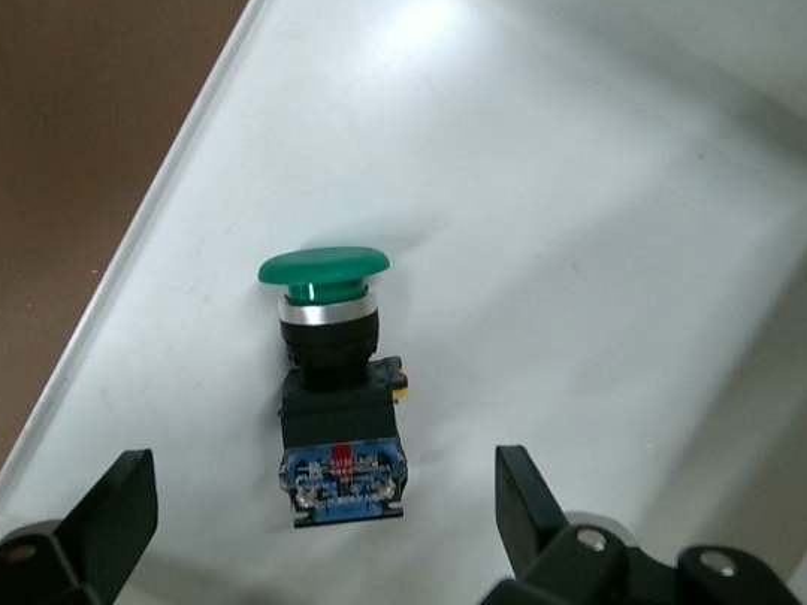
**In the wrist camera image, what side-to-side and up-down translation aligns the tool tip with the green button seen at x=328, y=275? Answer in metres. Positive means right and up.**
0.001, 0.053

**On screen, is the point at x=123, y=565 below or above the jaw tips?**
below

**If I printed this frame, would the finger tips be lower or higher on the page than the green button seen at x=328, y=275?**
lower

